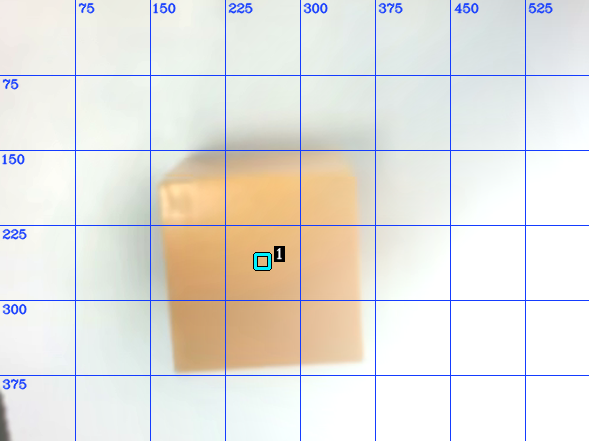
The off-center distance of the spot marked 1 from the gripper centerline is 0.003 m to the left.
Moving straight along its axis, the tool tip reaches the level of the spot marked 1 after 0.029 m.
